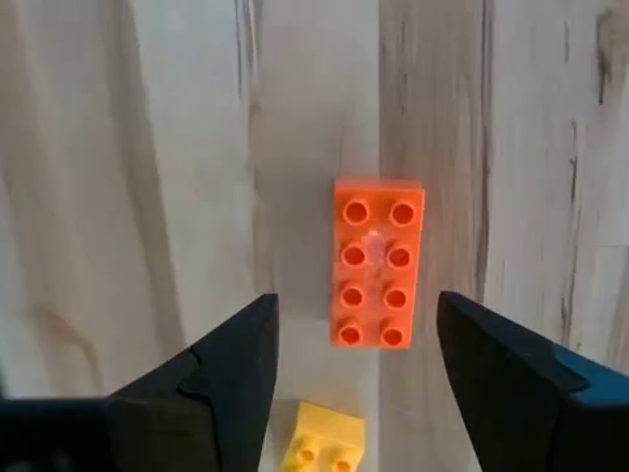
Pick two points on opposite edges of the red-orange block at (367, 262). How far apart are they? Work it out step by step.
Physical span ≈ 3.0 cm
Opposite edges: (333, 261), (417, 265)
Apparent span = √((417 − 333)² + (265 − 261)²) = 84 px
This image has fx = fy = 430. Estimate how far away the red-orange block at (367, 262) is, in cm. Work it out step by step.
Depth = focal length × physical span ÷ apparent span = 430 × 3.0 ÷ 84 = 15.4 cm
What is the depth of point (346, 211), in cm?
14.9
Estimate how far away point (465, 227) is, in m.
0.171
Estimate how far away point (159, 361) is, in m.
0.198
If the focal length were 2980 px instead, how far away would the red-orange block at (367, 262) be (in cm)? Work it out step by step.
Depth = focal length × physical span ÷ apparent span = 2980 × 3.0 ÷ 84 = 106.4 cm
